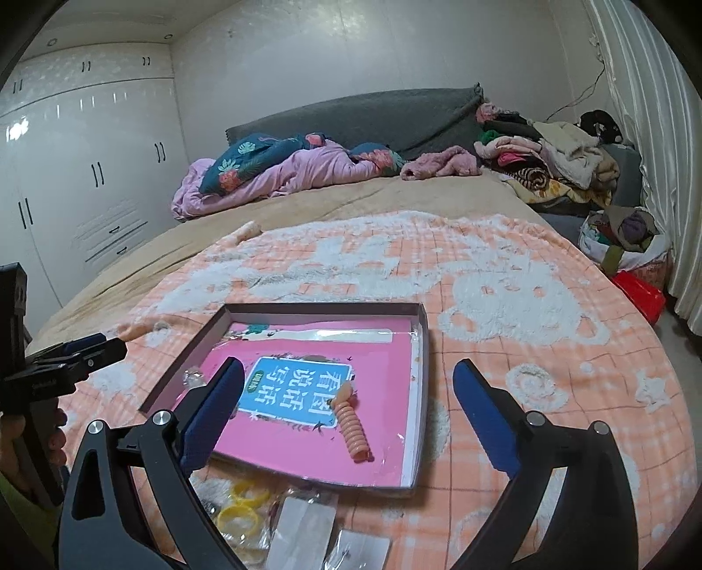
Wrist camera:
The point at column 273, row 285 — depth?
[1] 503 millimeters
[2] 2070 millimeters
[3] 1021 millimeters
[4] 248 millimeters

1

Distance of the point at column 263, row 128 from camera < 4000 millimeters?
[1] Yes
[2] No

1

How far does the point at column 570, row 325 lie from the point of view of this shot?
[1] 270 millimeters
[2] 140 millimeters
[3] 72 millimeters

1

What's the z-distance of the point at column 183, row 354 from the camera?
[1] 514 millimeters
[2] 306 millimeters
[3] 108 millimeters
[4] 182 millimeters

2

